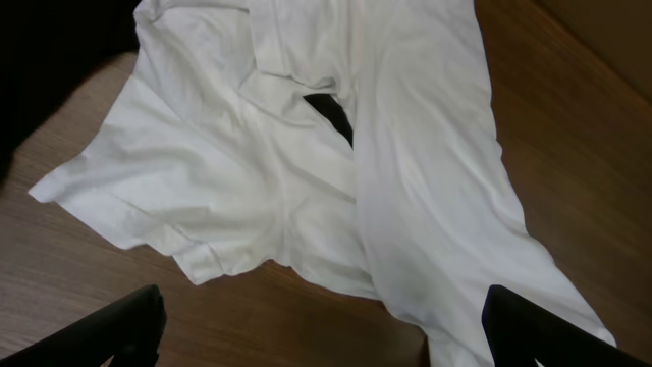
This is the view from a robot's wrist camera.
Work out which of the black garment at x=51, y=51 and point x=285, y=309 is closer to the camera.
The black garment at x=51, y=51
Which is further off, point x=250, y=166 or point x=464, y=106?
Point x=464, y=106
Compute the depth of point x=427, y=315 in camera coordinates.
33.6 centimetres
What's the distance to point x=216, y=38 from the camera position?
27.5 centimetres
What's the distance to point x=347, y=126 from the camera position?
31.4 centimetres
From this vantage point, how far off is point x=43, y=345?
6.1 centimetres
